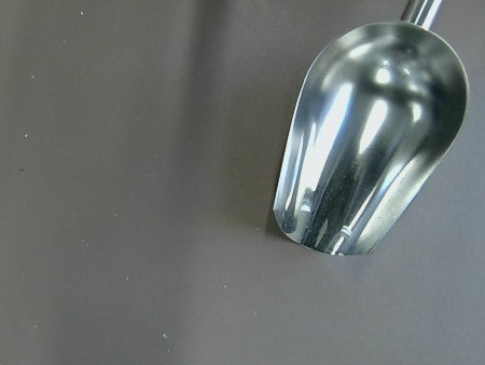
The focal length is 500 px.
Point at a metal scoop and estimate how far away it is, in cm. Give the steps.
Position in the image: (382, 105)
Endpoints: (321, 52), (452, 140)
Span in the image = sqrt((452 - 321)^2 + (140 - 52)^2) = 158 px
Physical span ≈ 9.4 cm
Depth = focal length * physical span / span in the image = 500 * 9.4 / 158 = 29.7 cm
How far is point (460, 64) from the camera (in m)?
0.29
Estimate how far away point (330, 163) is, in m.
0.32
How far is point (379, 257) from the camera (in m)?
0.33
